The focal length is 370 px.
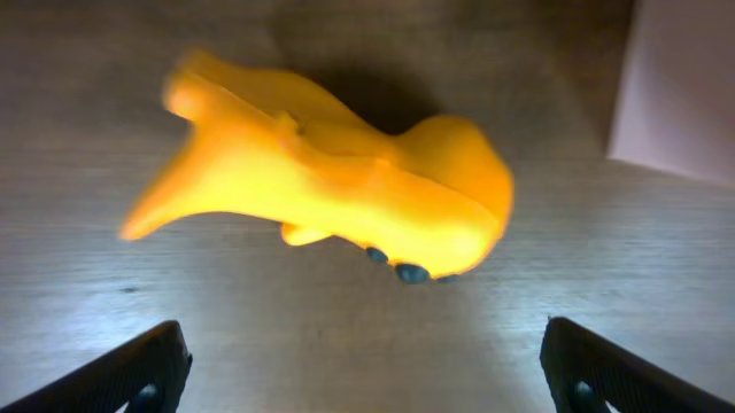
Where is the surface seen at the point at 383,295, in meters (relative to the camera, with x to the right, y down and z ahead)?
(0.008, 0.051, 0.217)

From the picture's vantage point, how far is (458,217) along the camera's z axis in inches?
5.32

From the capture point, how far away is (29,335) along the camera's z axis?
22.1 centimetres

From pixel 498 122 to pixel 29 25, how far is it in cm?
23.1

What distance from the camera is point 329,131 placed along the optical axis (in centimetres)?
13.3

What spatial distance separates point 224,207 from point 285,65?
0.276ft

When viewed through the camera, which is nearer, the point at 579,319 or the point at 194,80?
the point at 194,80

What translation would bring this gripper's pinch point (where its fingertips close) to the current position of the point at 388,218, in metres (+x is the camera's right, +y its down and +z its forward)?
(0.008, -0.030, 0.038)

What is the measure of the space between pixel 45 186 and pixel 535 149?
260mm

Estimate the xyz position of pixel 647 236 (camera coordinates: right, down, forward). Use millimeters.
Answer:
(159, 17, 212)

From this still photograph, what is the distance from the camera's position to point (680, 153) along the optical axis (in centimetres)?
15.1

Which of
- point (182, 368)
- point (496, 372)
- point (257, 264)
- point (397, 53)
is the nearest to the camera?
point (182, 368)

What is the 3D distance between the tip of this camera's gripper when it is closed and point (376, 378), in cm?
15.7

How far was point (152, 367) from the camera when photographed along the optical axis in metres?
0.080

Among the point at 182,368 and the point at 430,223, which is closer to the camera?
the point at 182,368

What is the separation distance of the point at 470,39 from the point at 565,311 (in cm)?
16.6

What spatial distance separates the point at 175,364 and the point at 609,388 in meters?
0.095

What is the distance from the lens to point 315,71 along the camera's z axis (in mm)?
183

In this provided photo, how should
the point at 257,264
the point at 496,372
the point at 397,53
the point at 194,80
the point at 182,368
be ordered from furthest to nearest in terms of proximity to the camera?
the point at 496,372, the point at 257,264, the point at 397,53, the point at 194,80, the point at 182,368

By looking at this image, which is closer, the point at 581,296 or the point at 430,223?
the point at 430,223

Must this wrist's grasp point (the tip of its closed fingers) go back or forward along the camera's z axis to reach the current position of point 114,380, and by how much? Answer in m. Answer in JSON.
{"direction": "back", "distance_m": 0.026}

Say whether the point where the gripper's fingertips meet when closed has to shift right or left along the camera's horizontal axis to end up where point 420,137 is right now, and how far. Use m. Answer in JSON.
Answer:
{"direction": "right", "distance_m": 0.021}

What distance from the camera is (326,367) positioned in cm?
23.1

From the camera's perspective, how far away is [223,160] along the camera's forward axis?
0.411ft

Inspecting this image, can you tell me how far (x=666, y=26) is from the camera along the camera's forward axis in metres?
0.165

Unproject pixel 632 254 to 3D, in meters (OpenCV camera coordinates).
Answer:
(0.153, 0.027, 0.215)
